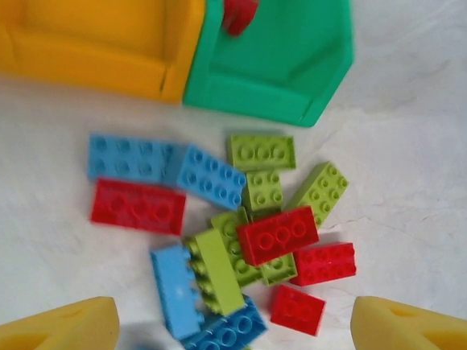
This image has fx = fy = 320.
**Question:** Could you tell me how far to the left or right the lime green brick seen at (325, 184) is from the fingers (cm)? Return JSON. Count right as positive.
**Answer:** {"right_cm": 8.7}

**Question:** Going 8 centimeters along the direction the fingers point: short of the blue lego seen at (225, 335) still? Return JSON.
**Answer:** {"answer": true}

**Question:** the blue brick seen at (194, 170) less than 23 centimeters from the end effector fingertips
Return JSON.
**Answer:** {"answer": true}

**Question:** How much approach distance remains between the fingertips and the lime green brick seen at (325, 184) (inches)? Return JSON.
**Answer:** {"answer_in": 7.9}

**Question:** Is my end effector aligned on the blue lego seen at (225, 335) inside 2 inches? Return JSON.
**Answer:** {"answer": false}

